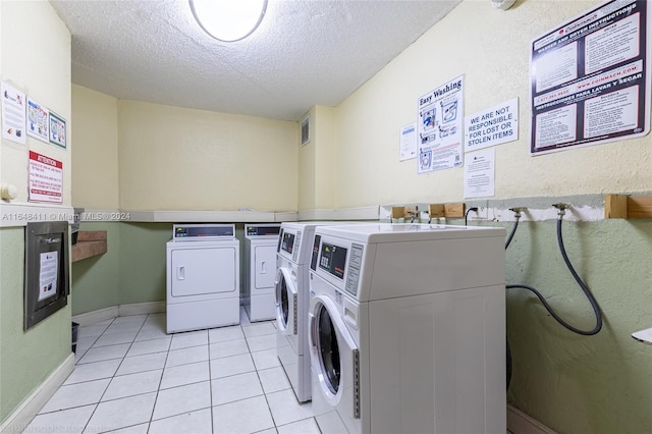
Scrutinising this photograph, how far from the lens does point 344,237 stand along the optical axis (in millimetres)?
1222

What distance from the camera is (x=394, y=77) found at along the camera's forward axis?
2381 millimetres

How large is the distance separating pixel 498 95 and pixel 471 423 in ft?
5.31

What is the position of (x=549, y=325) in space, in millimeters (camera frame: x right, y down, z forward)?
(1062, 515, 1355)

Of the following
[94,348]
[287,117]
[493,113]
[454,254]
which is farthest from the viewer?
[287,117]

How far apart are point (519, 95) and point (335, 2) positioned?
1.21m

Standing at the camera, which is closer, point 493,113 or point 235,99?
point 493,113

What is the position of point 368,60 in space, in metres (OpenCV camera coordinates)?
(0.36, -1.33, 2.43)

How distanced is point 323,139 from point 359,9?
5.47 feet

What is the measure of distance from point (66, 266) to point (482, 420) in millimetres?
2675

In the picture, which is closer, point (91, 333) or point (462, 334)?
point (462, 334)

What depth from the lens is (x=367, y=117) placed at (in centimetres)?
279

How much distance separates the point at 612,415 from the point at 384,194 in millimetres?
1815

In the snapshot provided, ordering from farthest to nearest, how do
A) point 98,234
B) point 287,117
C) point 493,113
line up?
point 287,117, point 98,234, point 493,113

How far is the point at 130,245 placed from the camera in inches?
132

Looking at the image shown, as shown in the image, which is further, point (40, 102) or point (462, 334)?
point (40, 102)

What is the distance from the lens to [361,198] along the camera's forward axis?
290cm

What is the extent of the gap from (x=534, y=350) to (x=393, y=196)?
1376 millimetres

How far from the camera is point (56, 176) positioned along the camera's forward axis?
1.92m

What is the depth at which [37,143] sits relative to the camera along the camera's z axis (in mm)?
1721

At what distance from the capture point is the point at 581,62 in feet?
3.97

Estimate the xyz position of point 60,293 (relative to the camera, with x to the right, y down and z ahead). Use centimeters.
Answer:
(-181, 52, 194)

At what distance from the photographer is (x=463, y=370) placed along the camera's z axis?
3.93 feet
